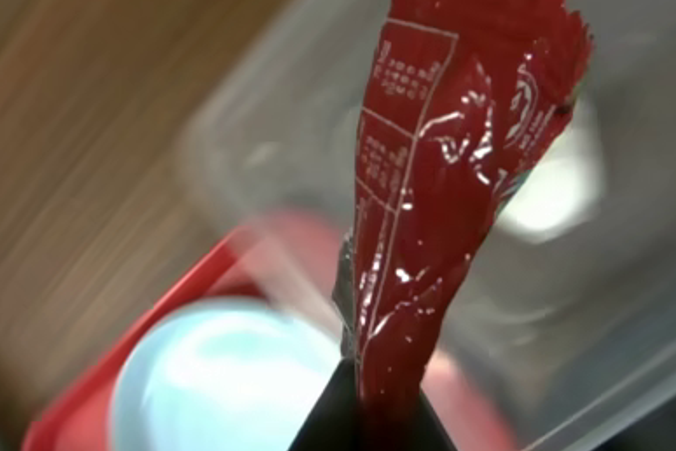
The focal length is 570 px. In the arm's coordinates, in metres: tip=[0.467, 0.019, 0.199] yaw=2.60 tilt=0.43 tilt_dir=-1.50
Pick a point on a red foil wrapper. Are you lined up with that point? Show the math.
Red foil wrapper: at (456, 124)
Where the gripper would land: (475, 211)
Error right in the picture ≈ 0.014 m (as if seen from straight overhead; perspective puts the point's pixel left of the landing spot)
Error up in the picture ≈ 0.043 m
Picture right, in the arm's axes = (cos(yaw), sin(yaw)) = (cos(2.60), sin(2.60)) = (-0.857, 0.516)
Picture up, in the arm's axes = (-sin(yaw), cos(yaw)) = (-0.516, -0.857)
Move = error right × picture right + error up × picture up = 0.014 × (-0.857, 0.516) + 0.043 × (-0.516, -0.857) = (-0.034, -0.030) m
Target = tip + move = (0.467, 0.019) + (-0.034, -0.030) = (0.433, -0.011) m
Distance to move = √((-0.034)² + (-0.030)²) = 0.045 m
Lined up (within 0.02 m)? 0.045 ≥ 0.02, so no
